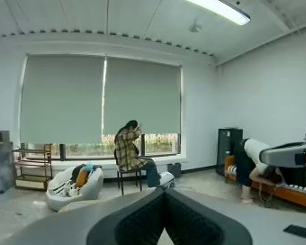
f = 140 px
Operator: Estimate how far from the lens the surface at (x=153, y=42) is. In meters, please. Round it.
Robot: 2.77 m
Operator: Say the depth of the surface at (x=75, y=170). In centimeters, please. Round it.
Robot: 214 cm
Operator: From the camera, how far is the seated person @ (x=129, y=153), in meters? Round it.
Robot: 2.18 m
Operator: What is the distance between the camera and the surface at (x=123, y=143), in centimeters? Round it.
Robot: 214 cm
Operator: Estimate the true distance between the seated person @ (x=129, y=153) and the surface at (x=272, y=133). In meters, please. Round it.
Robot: 2.65 m
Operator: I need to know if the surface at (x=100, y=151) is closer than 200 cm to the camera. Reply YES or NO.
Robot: NO
